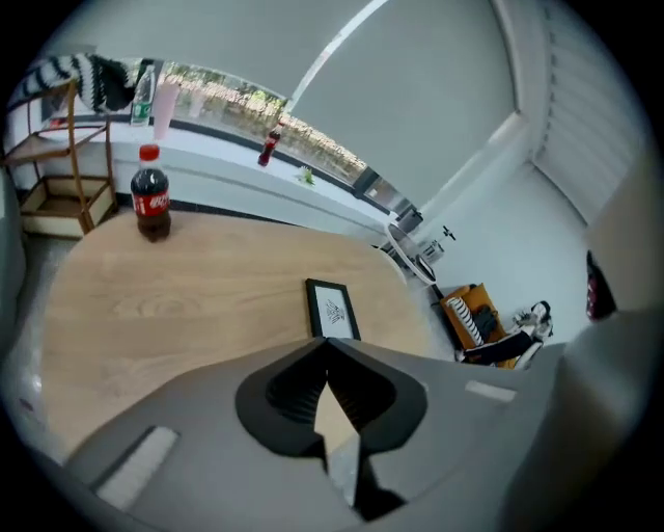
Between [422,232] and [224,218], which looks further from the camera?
[422,232]

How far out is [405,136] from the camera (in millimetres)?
922

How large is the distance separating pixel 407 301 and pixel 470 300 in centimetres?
220.6

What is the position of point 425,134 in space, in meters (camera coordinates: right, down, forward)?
(0.772, -1.036, 0.924)

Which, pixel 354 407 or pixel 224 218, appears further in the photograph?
pixel 224 218

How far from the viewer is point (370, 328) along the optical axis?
1.250 ft

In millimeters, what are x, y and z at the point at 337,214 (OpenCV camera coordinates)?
(61, -370, 1146)

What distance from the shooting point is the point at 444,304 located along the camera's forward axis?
176.6 centimetres

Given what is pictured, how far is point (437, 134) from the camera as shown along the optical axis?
933mm

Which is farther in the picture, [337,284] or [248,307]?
[337,284]

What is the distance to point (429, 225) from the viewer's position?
174.1 centimetres

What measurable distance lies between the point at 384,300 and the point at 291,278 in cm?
32.3

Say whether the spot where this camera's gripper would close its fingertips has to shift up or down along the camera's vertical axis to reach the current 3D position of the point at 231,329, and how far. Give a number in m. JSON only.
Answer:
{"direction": "down", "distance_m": 0.049}

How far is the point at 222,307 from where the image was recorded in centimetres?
22.1

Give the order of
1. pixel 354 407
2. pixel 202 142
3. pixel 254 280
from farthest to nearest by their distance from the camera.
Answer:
pixel 202 142 > pixel 254 280 > pixel 354 407

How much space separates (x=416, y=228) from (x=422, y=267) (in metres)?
0.930

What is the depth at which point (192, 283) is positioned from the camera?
209mm

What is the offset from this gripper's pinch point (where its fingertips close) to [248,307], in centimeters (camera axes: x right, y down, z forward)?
(-14.7, 2.1, 13.7)

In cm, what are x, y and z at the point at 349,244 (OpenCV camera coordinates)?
(7.3, -7.2, 58.2)

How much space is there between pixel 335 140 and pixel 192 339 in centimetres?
116.1

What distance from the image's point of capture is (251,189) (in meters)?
0.771

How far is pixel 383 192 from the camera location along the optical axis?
1.621 meters

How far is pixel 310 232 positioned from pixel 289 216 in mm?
620

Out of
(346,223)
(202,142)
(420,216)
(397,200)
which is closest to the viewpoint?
(202,142)

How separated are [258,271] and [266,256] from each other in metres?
0.046

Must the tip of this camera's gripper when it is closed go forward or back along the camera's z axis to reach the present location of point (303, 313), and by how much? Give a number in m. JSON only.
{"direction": "forward", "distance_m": 0.193}

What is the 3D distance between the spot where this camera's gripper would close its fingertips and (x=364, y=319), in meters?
0.308
